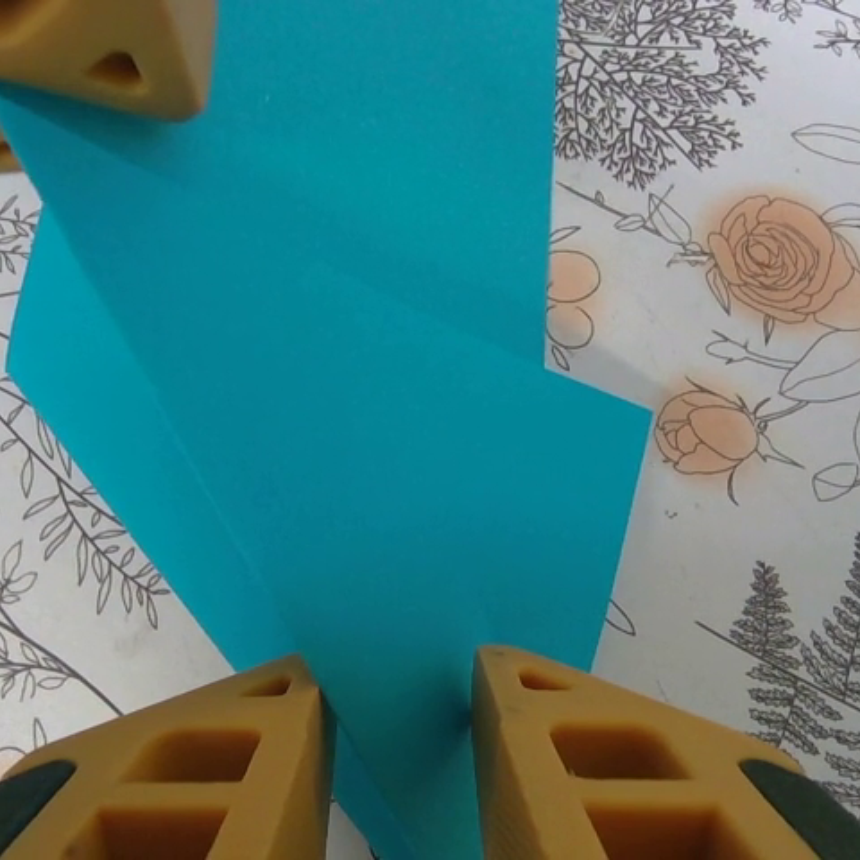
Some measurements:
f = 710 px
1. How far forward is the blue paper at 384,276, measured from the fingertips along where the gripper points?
1.6 inches.
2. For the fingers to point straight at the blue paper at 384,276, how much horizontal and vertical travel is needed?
Left by 0.1 inches, up by 1.8 inches.
